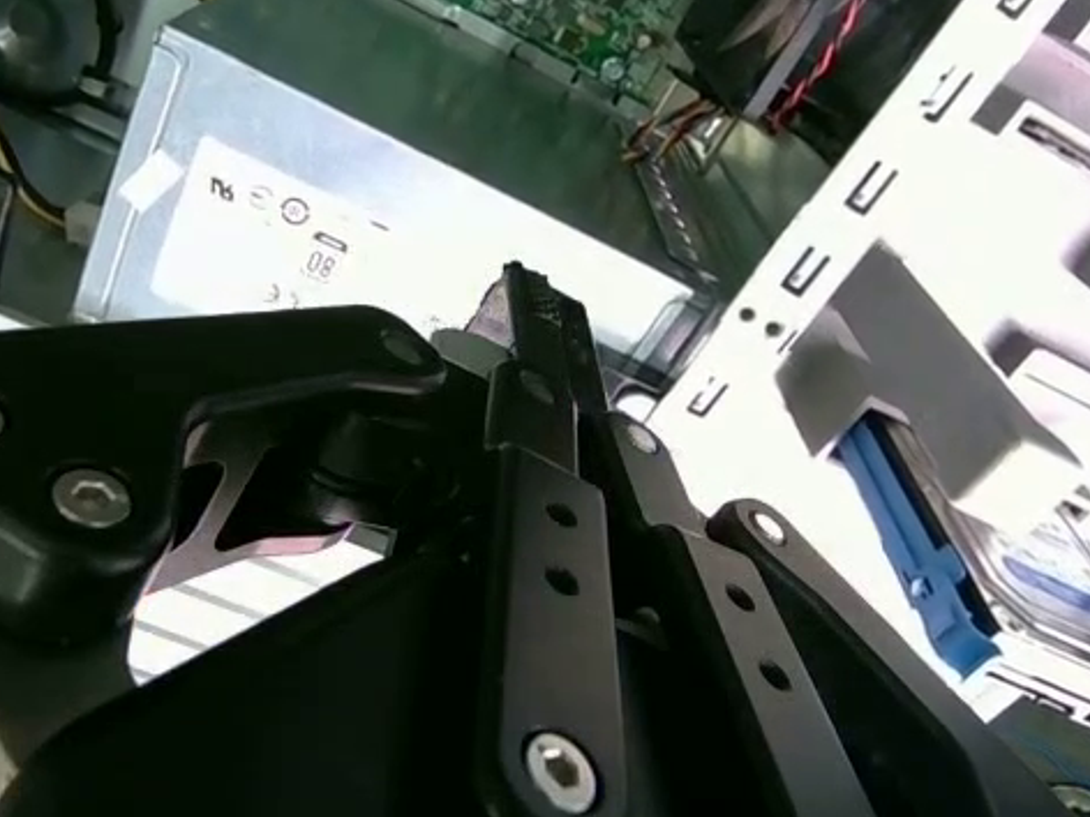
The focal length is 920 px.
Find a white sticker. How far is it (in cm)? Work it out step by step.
Pixel: (259, 241)
Opposite edges: (173, 214), (367, 283)
Size in the image = √((367 - 173)² + (283 - 214)²) = 206 px
Physical size ≈ 4.8 cm
Distance = focal length · physical size / size in the image = 920 · 4.8 / 206 = 21.4 cm
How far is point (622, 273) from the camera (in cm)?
21.6
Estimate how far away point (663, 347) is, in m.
0.224
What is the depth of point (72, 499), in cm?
7.3
